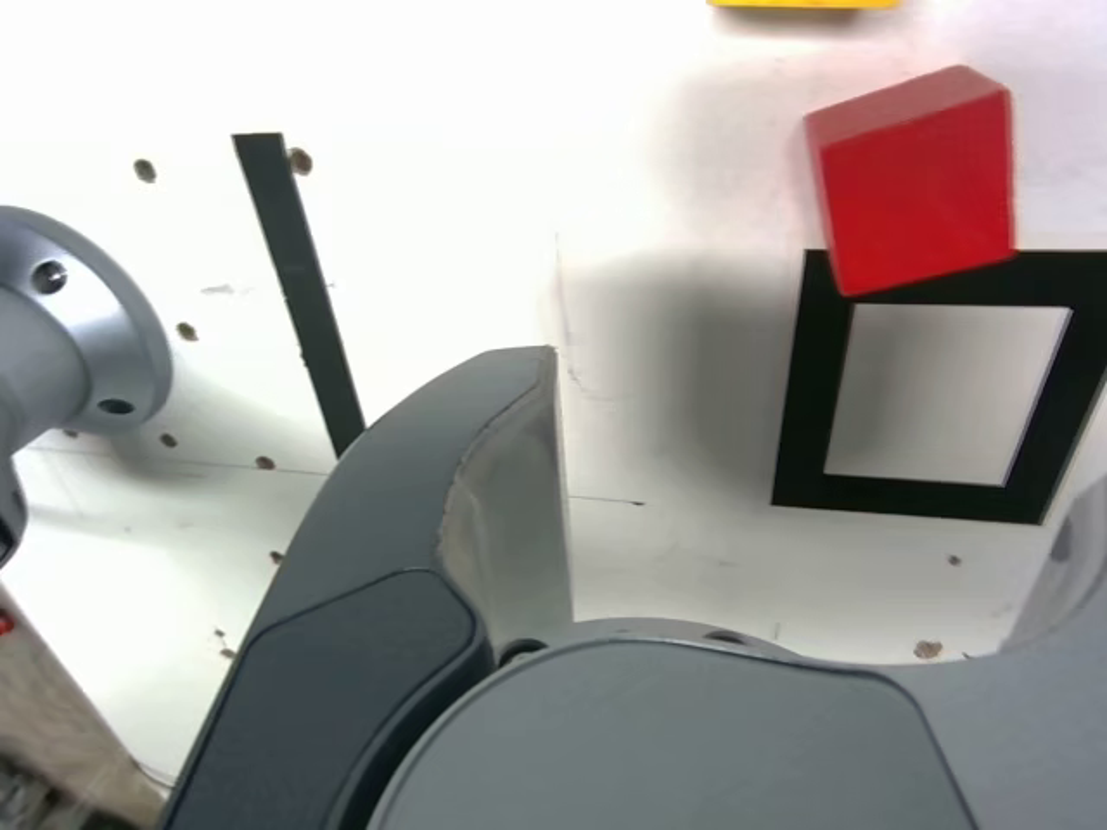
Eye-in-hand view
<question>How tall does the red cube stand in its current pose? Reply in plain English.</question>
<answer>Its top is 0.041m up.</answer>
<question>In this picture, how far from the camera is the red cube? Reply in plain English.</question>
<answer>That's 0.158m.</answer>
